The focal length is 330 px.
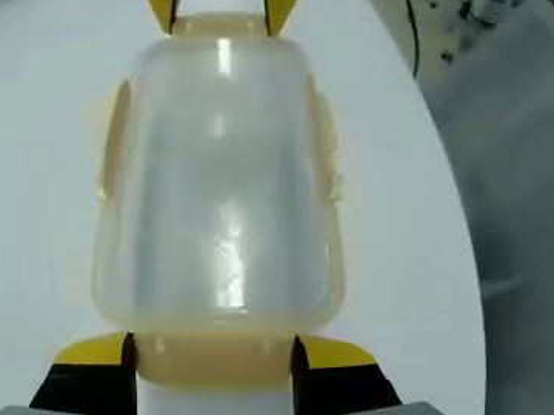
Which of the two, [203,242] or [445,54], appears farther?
[445,54]

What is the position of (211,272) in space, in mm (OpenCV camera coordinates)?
(-38, 39, 189)

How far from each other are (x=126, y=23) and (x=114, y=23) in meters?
0.016

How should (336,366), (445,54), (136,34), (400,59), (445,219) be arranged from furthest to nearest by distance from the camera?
(445,54) → (400,59) → (136,34) → (445,219) → (336,366)

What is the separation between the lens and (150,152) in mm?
196

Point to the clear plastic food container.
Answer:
(219, 183)

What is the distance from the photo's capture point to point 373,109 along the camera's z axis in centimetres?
27.8

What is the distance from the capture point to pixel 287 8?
0.562 feet

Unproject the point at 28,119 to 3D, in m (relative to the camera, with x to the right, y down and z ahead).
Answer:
(-0.224, -0.080, 0.227)

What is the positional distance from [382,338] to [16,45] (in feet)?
1.567

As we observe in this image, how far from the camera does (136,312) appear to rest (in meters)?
0.174

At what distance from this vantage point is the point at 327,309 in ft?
0.669

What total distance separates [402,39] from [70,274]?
1832 mm

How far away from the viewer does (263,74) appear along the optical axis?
8.58 inches

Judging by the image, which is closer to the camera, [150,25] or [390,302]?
[390,302]

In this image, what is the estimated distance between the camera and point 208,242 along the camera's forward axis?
0.634 feet

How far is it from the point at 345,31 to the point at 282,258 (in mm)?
262

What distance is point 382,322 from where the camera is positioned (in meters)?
0.211
